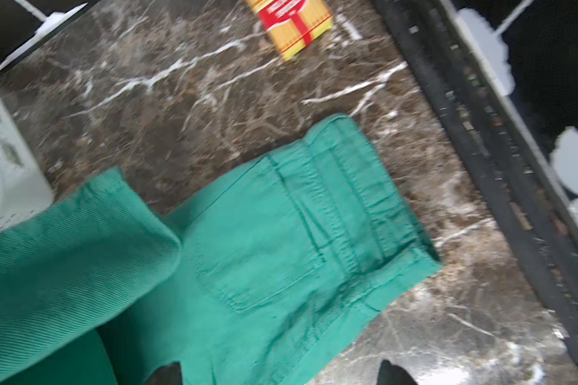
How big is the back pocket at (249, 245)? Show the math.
Actual size ≈ 12.3 cm
Edges: (219, 195), (278, 293)
Size in pixels = √((278 - 219)² + (293 - 195)²) = 114 px
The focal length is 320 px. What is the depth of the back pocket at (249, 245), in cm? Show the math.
Distance from the camera = focal length × actual size / size in pixels = 320 × 12.3 / 114 = 34.5 cm
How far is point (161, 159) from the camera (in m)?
0.42
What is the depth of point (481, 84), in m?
0.34
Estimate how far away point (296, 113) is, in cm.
37.3
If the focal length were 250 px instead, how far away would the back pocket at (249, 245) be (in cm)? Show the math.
Distance from the camera = focal length × actual size / size in pixels = 250 × 12.3 / 114 = 27.0 cm
